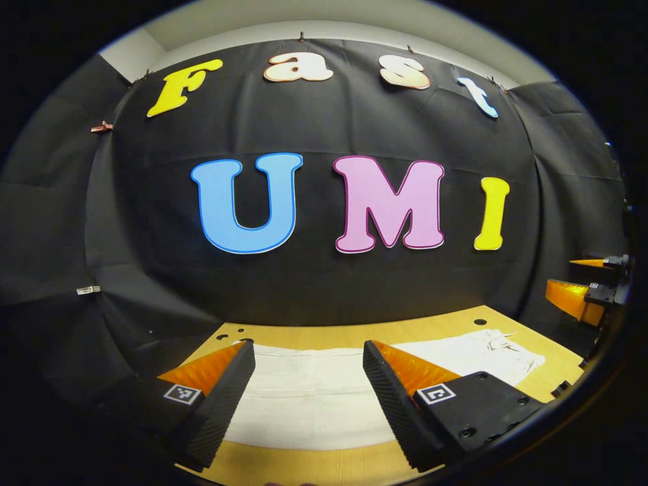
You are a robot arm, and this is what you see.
What's the distance to point [324, 359] from the camera position (centimetres)?
52.9

Point [470, 298] is how far from the camera (centimetres)?
69.6

How far from the camera would you say point [410, 378] is (centimetres)?
8.8

What's the as-the-crow-flies distance from point [131, 312] to point [293, 99] (centimetres)?
103.2

How far from the camera would you say point [293, 99] is (centimetres)?
53.9

Does point [131, 312] sit beyond the 100 cm mark from the camera? Reply YES or NO.
NO

Where along the depth axis is point [383, 124], counting from the camera (centimetres)?
56.2

Estimate depth: point [397, 250]. (in centimetres)
62.4

